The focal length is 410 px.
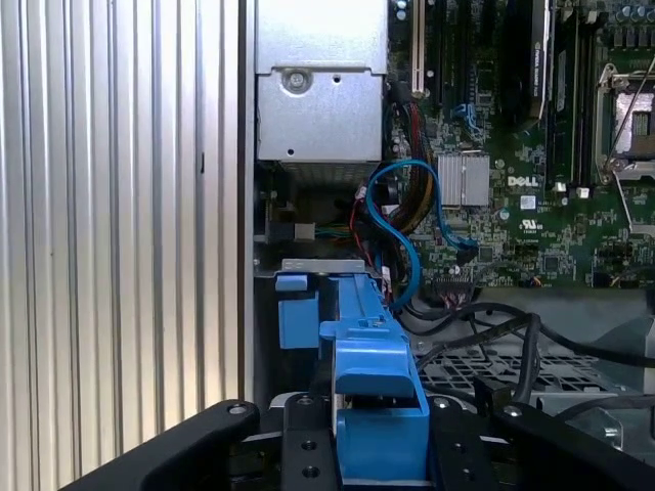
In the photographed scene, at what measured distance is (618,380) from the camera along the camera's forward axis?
0.958 feet

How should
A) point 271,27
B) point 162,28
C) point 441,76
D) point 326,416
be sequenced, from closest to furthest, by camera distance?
point 326,416 → point 271,27 → point 441,76 → point 162,28

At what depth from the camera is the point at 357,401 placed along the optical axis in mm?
108

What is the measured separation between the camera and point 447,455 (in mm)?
89

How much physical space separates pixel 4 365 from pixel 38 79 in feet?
0.88

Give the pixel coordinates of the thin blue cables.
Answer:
[373, 196]

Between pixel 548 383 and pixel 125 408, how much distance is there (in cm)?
36.6

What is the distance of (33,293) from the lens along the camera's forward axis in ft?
1.23

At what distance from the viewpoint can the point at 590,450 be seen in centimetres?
9.0

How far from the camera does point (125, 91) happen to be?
1.189 ft

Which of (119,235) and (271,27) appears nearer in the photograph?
(271,27)

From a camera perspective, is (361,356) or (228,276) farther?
(228,276)

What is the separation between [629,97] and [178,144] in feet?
1.29

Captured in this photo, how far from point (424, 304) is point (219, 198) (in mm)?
207

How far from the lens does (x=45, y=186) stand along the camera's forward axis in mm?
365

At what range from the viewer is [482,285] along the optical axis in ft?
1.15

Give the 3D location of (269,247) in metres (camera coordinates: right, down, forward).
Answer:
(-0.034, -0.002, 0.238)

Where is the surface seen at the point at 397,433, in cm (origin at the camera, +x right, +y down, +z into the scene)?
(1.7, 4.6, 10.2)
